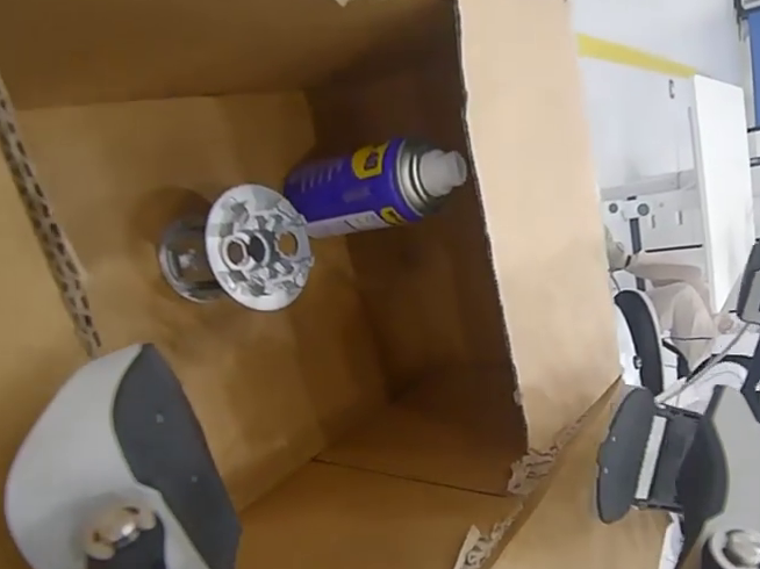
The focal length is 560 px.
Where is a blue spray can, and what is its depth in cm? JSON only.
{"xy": [401, 180], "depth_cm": 26.8}
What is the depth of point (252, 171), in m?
0.315
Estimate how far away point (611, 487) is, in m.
0.225
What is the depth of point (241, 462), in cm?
31.7
